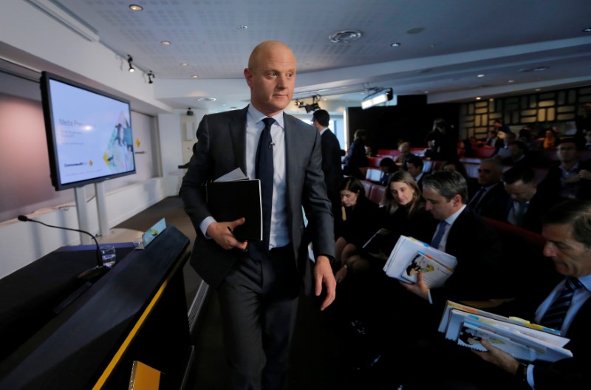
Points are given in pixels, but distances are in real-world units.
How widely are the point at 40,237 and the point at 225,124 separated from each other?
370 centimetres

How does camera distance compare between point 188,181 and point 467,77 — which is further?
point 467,77

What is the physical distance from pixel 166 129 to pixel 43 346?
9.05 metres

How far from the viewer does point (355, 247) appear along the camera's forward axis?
8.54 feet

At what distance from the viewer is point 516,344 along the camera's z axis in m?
1.05

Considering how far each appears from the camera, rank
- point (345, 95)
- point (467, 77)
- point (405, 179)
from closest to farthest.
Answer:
point (405, 179) → point (467, 77) → point (345, 95)

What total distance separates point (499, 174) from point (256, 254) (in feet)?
9.15

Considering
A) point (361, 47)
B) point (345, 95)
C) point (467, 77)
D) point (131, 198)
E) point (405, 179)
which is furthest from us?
point (345, 95)

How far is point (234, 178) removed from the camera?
0.94 m

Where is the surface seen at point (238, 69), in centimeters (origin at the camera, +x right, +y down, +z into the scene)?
(-116, -255, 631)

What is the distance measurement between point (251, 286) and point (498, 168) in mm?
2799

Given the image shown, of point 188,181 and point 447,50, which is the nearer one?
point 188,181

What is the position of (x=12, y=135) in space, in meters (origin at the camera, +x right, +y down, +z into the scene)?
(-3.22, -0.68, 3.54)

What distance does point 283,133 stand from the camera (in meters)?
1.10

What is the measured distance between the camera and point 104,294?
3.04 feet

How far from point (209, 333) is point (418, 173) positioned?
3645 mm

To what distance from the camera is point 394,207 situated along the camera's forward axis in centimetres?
242

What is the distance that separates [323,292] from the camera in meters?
1.09

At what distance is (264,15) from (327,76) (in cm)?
330

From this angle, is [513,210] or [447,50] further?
[447,50]

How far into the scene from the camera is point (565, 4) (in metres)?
3.87

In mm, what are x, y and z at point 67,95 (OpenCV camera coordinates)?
(-1735, -757, 2375)

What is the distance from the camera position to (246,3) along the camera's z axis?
11.2 feet
